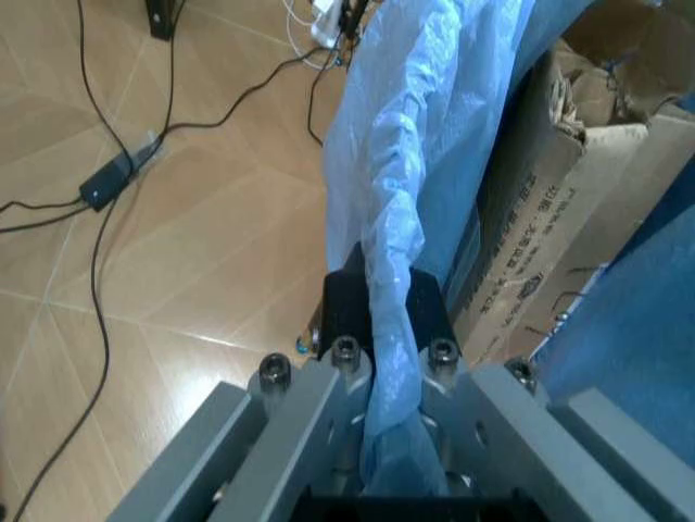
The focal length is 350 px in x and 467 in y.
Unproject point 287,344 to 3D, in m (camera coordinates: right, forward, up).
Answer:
(-0.149, 0.877, -0.146)

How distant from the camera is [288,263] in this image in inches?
37.17

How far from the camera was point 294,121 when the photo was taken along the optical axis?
1.090 meters

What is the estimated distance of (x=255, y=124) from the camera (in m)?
1.048

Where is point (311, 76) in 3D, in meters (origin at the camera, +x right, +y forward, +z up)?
(-0.120, 1.164, 0.469)

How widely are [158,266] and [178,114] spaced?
35.2 cm

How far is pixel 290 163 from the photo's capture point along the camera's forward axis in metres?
1.039

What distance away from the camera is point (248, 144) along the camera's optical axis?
1.020 m

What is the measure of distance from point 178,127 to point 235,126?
0.500 ft

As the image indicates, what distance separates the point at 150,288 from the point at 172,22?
622mm

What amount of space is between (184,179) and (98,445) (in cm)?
50.4

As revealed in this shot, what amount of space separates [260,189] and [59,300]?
500 millimetres

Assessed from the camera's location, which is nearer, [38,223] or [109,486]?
[109,486]

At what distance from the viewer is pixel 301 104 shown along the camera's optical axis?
111.7cm

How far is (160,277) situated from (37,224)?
11.29 inches

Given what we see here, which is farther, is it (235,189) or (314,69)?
(314,69)

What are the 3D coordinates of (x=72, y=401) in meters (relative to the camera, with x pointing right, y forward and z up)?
(-0.571, 0.722, -0.211)

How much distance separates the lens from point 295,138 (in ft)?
3.518

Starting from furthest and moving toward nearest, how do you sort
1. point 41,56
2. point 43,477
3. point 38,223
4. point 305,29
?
point 305,29, point 41,56, point 38,223, point 43,477

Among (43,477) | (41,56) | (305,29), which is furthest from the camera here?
(305,29)

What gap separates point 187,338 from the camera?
81.8 centimetres

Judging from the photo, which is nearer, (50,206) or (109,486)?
(109,486)

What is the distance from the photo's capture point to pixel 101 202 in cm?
84.2
